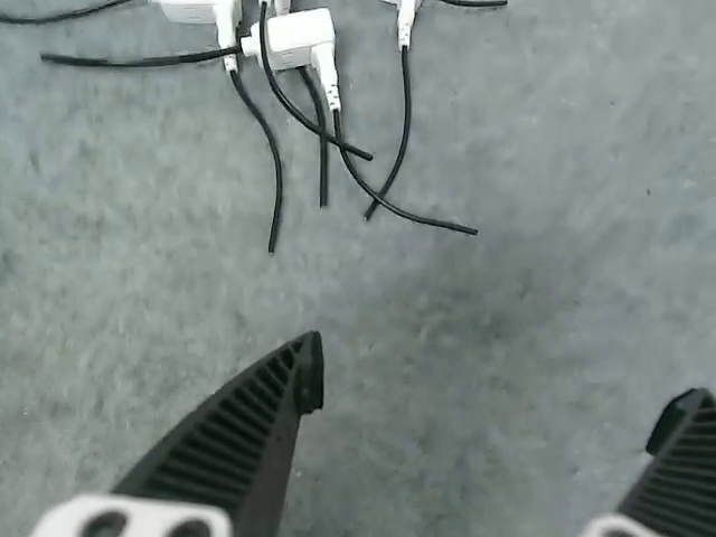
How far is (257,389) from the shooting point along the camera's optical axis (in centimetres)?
10.5

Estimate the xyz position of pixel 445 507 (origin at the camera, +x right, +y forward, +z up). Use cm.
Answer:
(4.2, 27.3, -12.8)

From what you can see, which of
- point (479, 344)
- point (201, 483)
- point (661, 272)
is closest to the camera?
point (201, 483)

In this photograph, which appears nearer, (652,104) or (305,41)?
(305,41)

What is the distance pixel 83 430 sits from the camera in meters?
0.260

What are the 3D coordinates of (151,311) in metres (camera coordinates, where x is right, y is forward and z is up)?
(-0.121, 0.283, -0.024)

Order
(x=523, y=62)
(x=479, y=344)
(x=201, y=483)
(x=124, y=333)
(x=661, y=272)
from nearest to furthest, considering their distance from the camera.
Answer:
(x=201, y=483) → (x=124, y=333) → (x=479, y=344) → (x=661, y=272) → (x=523, y=62)

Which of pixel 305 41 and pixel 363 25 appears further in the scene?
pixel 363 25

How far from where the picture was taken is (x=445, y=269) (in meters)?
0.312

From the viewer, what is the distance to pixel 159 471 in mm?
81

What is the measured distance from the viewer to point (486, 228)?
0.325 meters

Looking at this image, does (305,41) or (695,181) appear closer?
(305,41)

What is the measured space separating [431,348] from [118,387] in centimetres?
17.3

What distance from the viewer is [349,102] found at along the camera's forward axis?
34.0cm

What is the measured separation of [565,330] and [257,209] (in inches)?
7.98

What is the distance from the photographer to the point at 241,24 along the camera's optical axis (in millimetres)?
344

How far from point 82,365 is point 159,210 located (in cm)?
9.5

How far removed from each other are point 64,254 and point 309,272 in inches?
5.40

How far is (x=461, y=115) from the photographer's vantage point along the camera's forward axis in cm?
34.9

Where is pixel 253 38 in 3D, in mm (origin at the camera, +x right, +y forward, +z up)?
(-73, 321, 146)

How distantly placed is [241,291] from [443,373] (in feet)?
0.416

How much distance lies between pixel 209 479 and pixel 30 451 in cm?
23.2

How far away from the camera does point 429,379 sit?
0.291 metres
